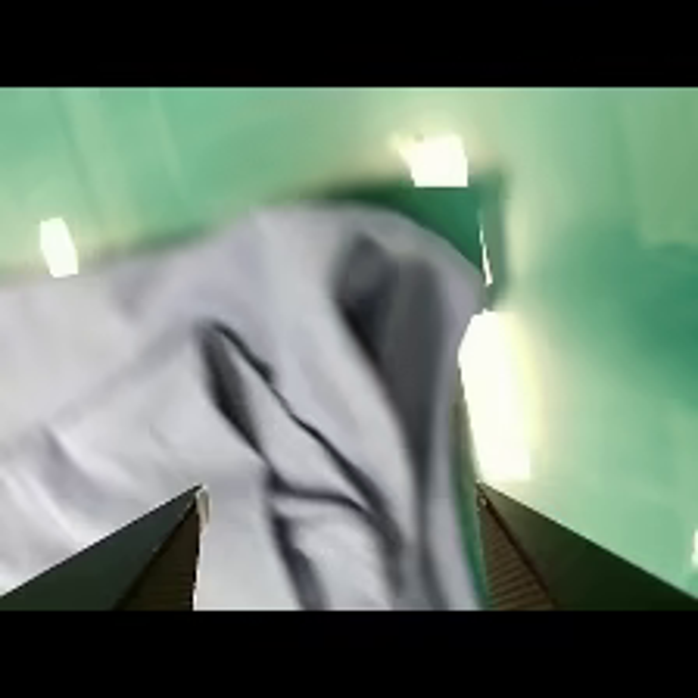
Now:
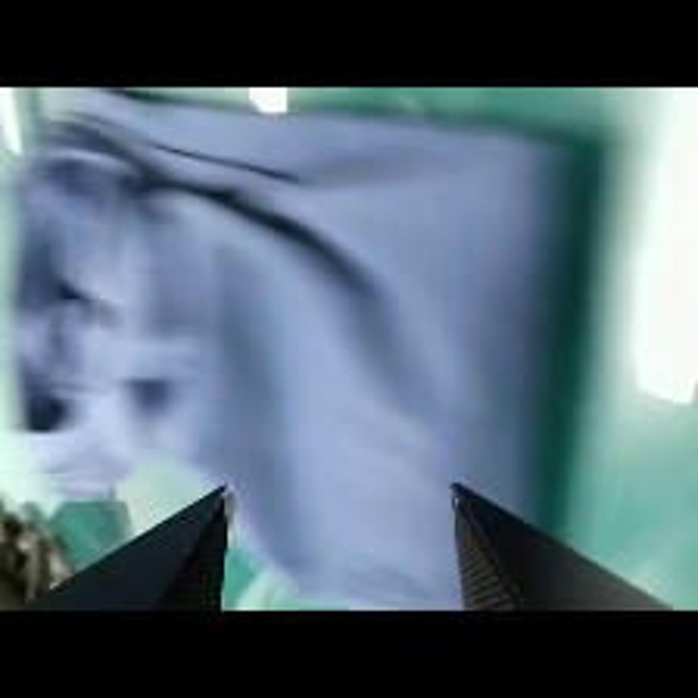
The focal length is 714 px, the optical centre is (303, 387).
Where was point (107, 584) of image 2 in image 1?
on the gripper
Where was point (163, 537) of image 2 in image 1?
on the gripper
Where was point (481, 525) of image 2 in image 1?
on the gripper
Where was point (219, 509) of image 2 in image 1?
on the gripper
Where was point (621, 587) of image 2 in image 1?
on the gripper
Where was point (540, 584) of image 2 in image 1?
on the gripper
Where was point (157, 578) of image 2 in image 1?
on the gripper
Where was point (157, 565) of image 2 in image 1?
on the gripper
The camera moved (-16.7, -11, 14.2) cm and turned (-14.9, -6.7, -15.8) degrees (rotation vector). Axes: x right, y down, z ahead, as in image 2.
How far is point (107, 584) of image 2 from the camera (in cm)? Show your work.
Match in image 1: it moves with the camera, so can't triangulate
Estimated depth ≈ 13.7 cm
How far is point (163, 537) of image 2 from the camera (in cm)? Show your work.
Match in image 1: it moves with the camera, so can't triangulate
Estimated depth ≈ 15.9 cm
